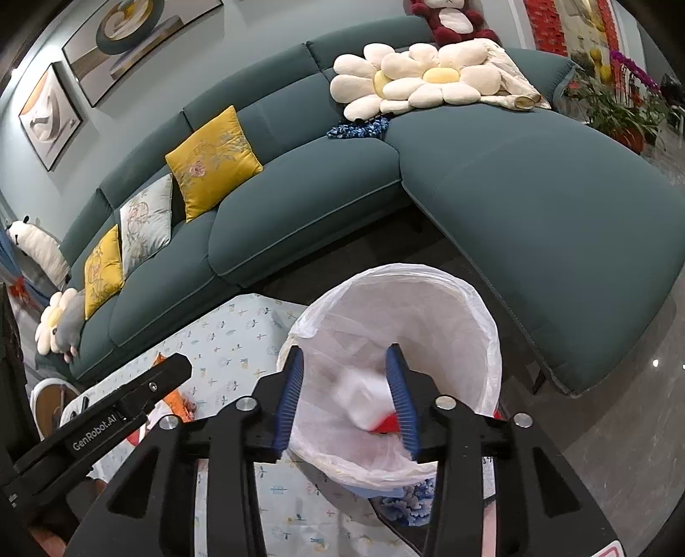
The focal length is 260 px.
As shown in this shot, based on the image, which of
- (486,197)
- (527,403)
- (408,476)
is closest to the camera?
(408,476)

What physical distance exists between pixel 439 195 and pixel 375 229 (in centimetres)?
57.8

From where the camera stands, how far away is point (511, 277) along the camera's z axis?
38.9 centimetres

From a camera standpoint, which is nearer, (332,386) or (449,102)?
(332,386)

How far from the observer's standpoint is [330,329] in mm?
357

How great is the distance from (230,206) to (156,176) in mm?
666

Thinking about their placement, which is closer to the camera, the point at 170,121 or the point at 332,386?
the point at 332,386

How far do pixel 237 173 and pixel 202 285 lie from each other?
48.2 centimetres

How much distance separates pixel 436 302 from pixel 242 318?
31.3 cm

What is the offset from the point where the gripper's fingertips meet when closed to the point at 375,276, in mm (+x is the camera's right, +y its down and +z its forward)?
(39, -52, 210)

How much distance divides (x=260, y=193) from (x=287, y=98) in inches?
23.54

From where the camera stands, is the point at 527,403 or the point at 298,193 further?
the point at 298,193

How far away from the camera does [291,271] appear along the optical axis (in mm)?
1152

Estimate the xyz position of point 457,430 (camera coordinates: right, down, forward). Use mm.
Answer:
(32, 41, 64)

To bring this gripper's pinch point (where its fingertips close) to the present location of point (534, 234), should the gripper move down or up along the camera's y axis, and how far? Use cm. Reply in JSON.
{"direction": "up", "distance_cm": 13.0}

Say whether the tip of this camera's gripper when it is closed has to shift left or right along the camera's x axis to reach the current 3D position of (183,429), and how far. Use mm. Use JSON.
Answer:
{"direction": "left", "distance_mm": 53}

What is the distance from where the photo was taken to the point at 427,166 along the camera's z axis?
0.618 m

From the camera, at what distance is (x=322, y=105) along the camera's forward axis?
1019mm

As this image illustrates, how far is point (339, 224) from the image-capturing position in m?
0.828

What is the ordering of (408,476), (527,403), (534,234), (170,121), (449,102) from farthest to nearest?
(170,121) → (449,102) → (527,403) → (534,234) → (408,476)

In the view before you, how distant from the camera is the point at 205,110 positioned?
977 mm

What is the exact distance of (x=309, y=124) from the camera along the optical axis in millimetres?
1041

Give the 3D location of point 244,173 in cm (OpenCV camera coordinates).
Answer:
(-41.0, -47.0, 96.4)

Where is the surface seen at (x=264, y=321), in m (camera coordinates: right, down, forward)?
(-0.127, 0.053, 0.409)

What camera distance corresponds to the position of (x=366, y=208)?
808 mm

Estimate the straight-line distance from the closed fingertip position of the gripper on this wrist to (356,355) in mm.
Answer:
297

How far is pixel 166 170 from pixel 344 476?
1475mm
